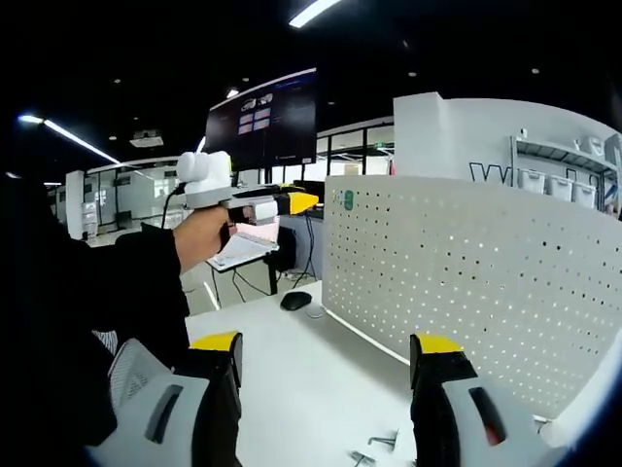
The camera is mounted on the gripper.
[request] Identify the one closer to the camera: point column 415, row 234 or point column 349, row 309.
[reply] Point column 415, row 234.
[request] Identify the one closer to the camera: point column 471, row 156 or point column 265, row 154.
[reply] Point column 265, row 154.
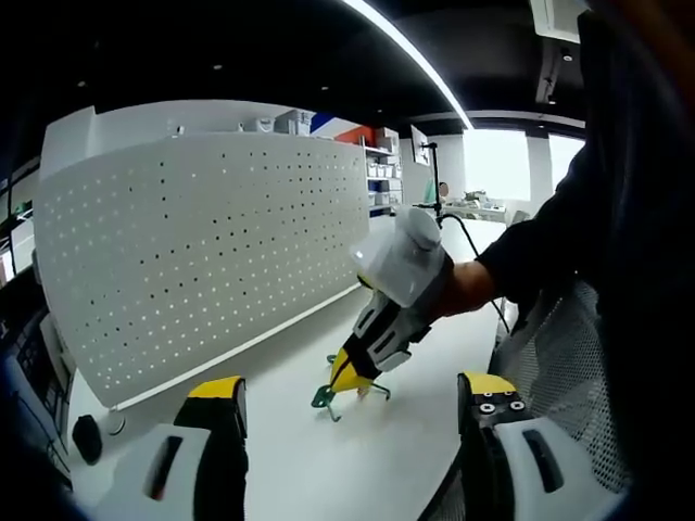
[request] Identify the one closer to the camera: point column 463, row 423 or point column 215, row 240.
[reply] Point column 463, row 423.
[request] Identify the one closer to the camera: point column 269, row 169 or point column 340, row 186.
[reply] Point column 269, row 169.
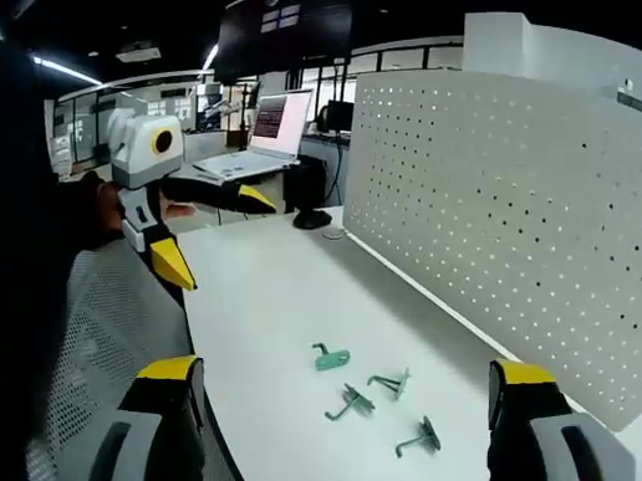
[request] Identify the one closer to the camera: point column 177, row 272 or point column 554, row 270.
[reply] Point column 177, row 272.
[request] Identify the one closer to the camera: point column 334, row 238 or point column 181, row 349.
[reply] Point column 181, row 349.
